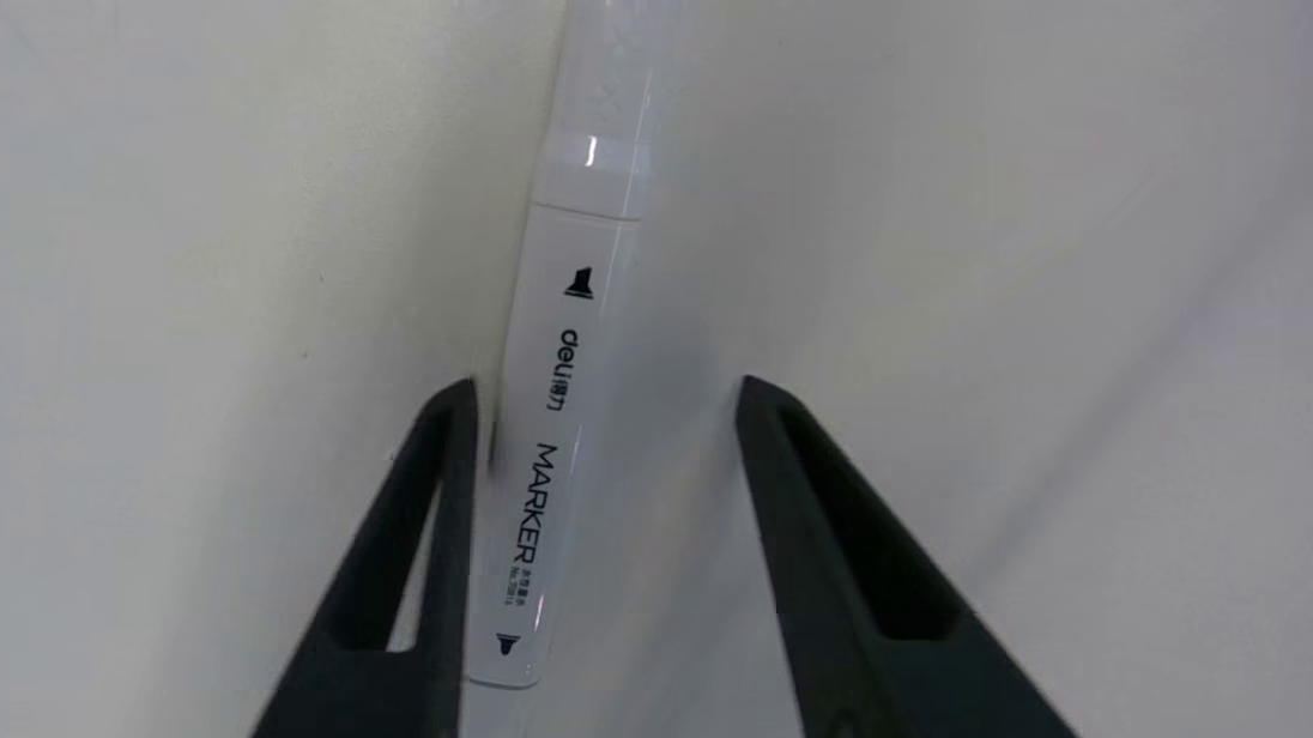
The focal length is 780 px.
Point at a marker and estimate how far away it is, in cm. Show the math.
Location: (591, 165)
Edge pixels: (508, 330), (605, 348)
Apparent size = √((605 − 508)² + (348 − 330)²) = 99 px
Actual size ≈ 1.4 cm
Distance from the camera = focal length × actual size / apparent size = 780 × 1.4 / 99 = 11.0 cm
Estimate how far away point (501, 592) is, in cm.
12.5
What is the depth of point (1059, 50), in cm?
10.5
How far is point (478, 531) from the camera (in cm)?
12.4
